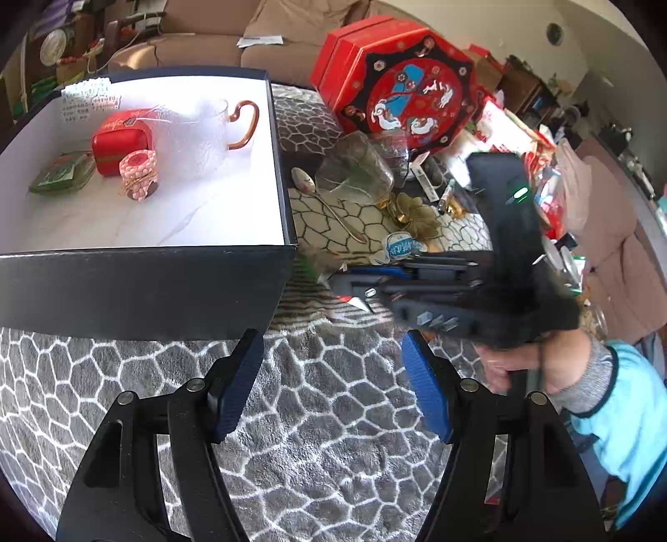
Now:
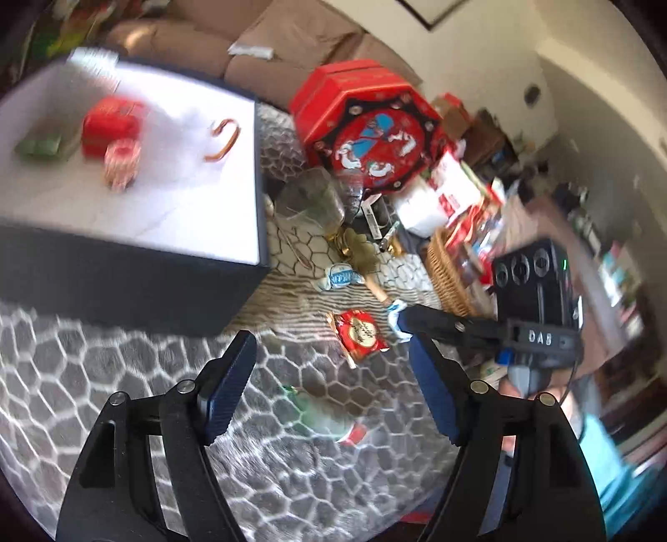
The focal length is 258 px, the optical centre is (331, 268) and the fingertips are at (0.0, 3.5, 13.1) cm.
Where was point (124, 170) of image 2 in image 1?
[142, 178]
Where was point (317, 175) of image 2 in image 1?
[355, 140]
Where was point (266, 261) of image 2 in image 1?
[292, 240]
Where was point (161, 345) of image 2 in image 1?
[202, 351]
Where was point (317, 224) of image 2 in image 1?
[364, 192]
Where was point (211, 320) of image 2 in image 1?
[250, 316]
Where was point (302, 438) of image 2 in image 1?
[367, 438]
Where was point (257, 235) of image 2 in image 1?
[280, 215]
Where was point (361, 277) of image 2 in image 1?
[423, 245]
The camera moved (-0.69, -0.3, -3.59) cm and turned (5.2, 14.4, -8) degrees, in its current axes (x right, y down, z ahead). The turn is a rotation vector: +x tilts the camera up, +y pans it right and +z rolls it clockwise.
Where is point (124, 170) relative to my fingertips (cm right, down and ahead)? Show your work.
Match in image 1: (142, 178)
Lens distortion: too large to triangulate
Depth by eye ≈ 18.9 cm
Right of the camera ≈ -21.6 cm
Down from the camera ≈ -10.2 cm
Offset = (right, down, depth) - fingertips = (-21.6, -10.2, 18.9) - (0.0, 3.5, 13.1) = (-21.6, -13.7, 5.8) cm
Between the fingers? no
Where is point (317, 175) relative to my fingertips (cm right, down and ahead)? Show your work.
Match in image 1: (355, 140)
Lens distortion: too large to triangulate
Depth by eye ≈ 33.9 cm
Right of the camera ≈ -1.9 cm
Down from the camera ≈ -12.8 cm
Offset = (right, down, depth) - fingertips = (-1.9, -12.8, 33.9) - (0.0, 3.5, 13.1) = (-1.9, -16.3, 20.8) cm
Between the fingers? no
